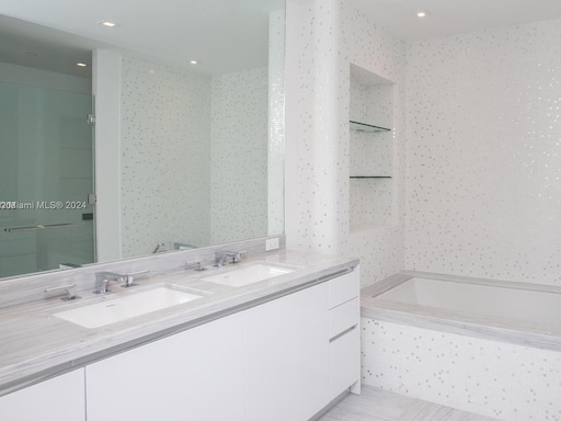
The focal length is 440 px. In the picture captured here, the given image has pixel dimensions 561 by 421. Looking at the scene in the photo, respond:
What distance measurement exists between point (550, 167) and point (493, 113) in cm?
63

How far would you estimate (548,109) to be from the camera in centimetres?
336

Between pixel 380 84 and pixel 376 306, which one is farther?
pixel 380 84

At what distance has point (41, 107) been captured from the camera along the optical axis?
1.89 metres

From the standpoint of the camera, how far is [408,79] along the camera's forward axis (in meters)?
4.01

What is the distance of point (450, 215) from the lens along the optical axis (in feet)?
12.6

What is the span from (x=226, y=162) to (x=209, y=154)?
6.0 inches

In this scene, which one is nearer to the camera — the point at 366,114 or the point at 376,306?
the point at 376,306

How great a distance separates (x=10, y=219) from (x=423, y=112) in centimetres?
336

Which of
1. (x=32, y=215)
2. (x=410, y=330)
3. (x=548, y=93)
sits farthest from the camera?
(x=548, y=93)

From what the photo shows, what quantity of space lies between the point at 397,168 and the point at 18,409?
3324 millimetres

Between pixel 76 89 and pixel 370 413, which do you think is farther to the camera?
pixel 370 413

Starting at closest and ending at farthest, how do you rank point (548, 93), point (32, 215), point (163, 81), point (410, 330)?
point (32, 215), point (163, 81), point (410, 330), point (548, 93)

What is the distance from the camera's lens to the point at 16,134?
5.90 ft

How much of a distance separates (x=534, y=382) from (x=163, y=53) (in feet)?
9.07

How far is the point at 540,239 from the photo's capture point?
343 centimetres

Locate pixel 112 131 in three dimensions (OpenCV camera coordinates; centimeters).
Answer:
(-81, -39, 214)

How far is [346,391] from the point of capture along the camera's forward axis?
2871 millimetres

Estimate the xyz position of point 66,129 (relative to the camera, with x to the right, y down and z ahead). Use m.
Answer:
(-0.95, -0.36, 1.96)

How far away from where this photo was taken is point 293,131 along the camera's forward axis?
3.14 m

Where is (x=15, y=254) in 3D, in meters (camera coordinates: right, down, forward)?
(-1.06, 0.18, 1.80)

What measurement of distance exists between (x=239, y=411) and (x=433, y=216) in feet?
8.82

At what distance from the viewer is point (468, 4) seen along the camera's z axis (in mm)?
3053
